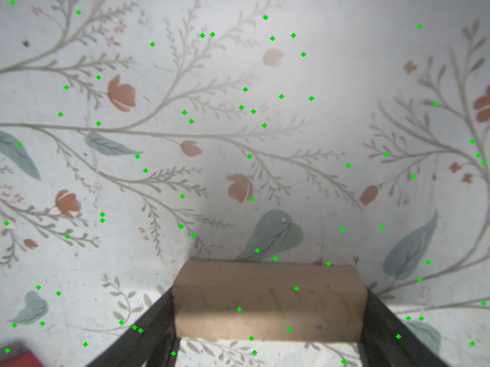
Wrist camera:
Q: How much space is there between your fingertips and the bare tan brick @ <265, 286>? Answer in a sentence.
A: The gap between the jaw tips and the bare tan brick @ <265, 286> is about 1.8 cm.
